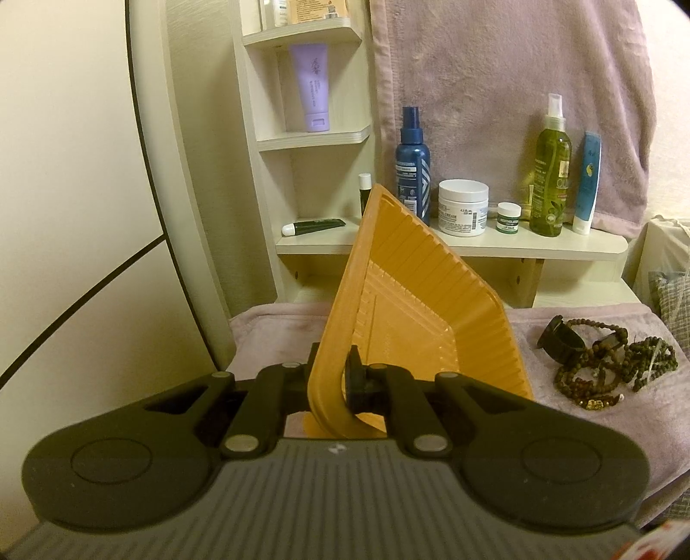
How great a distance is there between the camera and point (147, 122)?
0.390 m

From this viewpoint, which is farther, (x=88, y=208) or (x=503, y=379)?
(x=88, y=208)

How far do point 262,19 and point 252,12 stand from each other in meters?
0.018

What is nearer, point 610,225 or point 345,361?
point 345,361

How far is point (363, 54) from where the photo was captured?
336 millimetres

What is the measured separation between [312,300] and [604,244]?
42.6 cm

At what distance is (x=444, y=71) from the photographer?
31.7 cm

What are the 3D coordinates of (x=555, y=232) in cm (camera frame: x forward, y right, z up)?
(34.4, 28.4, 5.5)

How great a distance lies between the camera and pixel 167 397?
0.239 ft

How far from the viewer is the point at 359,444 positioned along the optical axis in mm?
60

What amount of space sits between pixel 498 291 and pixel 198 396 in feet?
1.448

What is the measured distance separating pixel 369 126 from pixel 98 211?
1.255 feet

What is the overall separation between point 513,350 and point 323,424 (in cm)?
25.7

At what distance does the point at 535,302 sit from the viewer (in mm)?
396

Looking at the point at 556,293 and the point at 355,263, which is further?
the point at 556,293

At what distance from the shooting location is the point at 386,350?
25.6 centimetres

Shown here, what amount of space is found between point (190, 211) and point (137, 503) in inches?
19.44

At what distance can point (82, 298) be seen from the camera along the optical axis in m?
0.324

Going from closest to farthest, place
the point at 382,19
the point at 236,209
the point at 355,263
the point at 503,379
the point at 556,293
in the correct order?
the point at 355,263 → the point at 503,379 → the point at 382,19 → the point at 556,293 → the point at 236,209

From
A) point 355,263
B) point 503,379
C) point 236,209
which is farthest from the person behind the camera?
point 236,209

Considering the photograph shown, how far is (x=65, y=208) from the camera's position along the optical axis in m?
0.289

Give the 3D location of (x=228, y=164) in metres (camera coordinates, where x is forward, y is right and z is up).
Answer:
(0.460, -0.167, 0.172)

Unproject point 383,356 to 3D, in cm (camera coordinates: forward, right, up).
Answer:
(24.8, 3.7, -6.4)
